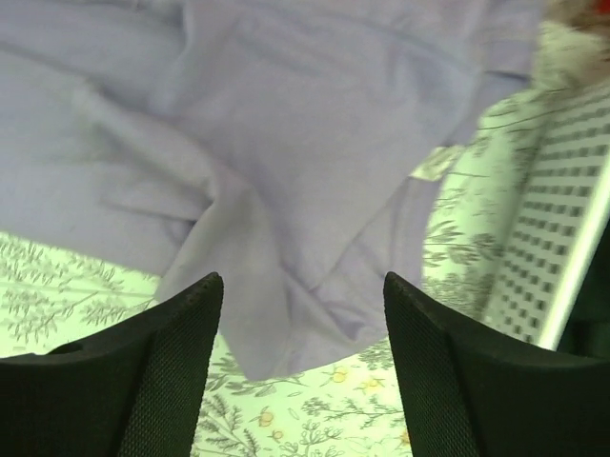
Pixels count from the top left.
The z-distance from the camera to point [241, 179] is 244 millimeters.
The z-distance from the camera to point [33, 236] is 240 millimeters.
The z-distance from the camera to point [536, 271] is 233 millimeters.
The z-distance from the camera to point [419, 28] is 229 millimeters.
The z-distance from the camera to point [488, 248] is 285 millimeters.
